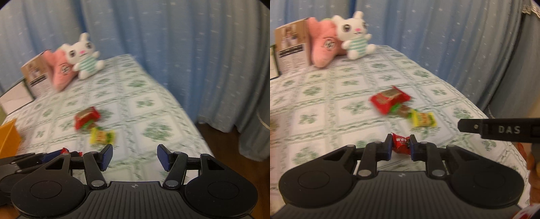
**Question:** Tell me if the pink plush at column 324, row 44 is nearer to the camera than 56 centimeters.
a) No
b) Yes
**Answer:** b

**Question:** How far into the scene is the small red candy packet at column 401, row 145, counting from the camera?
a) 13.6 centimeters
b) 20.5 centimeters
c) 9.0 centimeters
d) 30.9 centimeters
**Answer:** a

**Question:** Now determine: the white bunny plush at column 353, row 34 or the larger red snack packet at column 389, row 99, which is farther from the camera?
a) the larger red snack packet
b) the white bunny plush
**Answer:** b

